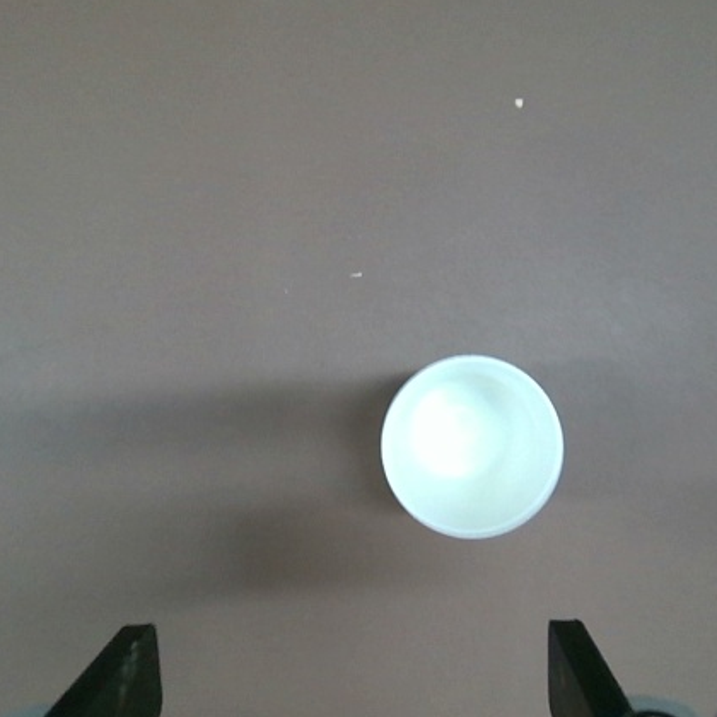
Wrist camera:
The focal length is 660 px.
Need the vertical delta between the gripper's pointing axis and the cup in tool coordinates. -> up by 0.4 inches
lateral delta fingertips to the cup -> right by 2.1 inches
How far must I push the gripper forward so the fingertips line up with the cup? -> approx. 7.2 inches
